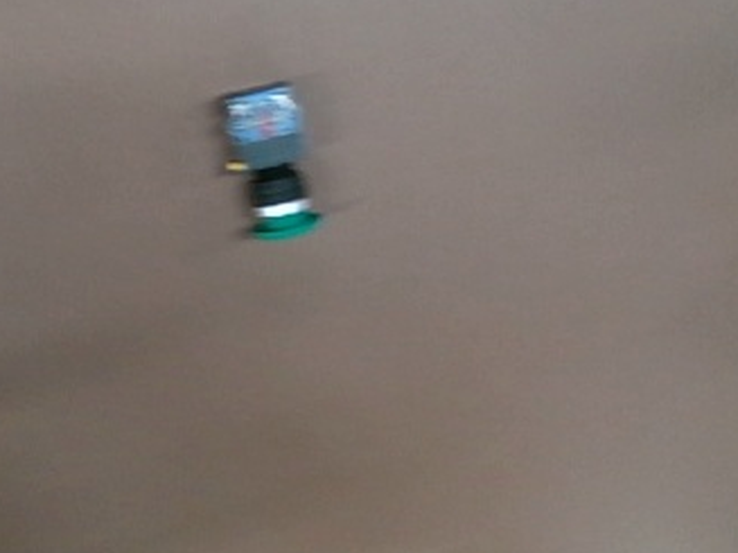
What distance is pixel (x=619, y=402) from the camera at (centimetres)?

56.1 centimetres

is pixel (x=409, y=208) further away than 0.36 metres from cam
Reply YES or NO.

YES

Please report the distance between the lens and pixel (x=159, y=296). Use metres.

0.484 metres

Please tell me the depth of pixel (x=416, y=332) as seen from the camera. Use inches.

20.5 inches

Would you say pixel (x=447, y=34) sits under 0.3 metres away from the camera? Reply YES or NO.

NO

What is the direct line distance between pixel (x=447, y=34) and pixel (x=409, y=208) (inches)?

3.8 inches

